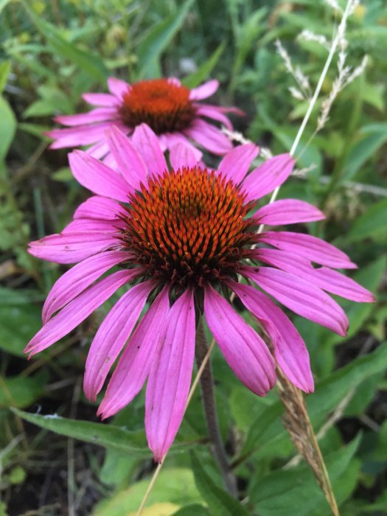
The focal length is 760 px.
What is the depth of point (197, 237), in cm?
21.5
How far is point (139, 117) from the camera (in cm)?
29.8
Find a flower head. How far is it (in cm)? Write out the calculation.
Position in the image: (188, 276)
Edges: (32, 252), (371, 296)
Apparent size = √((371 - 32)² + (296 - 252)²) = 342 px
Actual size ≈ 9.6 cm
Depth = focal length × actual size / apparent size = 760 × 9.6 / 342 = 21.3 cm
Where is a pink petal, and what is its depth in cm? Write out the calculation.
Position in the image: (170, 376)
Edges: (155, 460), (186, 290)
Apparent size = √((186 - 155)² + (460 - 290)²) = 173 px
Actual size ≈ 4.4 cm
Depth = focal length × actual size / apparent size = 760 × 4.4 / 173 = 19.3 cm
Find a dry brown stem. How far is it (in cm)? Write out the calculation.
Position in the image: (304, 436)
Edges: (279, 368), (336, 515)
Apparent size = √((336 - 279)² + (515 - 368)²) = 158 px
Actual size ≈ 4.6 cm
Depth = focal length × actual size / apparent size = 760 × 4.6 / 158 = 22.1 cm
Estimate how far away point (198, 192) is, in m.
0.222
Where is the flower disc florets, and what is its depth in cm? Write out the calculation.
Position in the image: (189, 227)
Edges: (122, 228), (252, 228)
Apparent size = 252 - 122 = 130 px
Actual size ≈ 3.7 cm
Depth = focal length × actual size / apparent size = 760 × 3.7 / 130 = 21.6 cm
